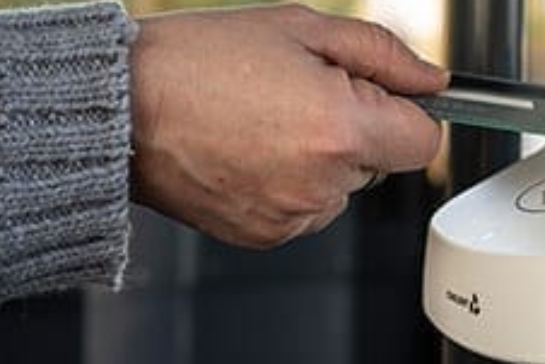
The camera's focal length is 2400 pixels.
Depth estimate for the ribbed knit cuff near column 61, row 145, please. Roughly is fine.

35 inches.

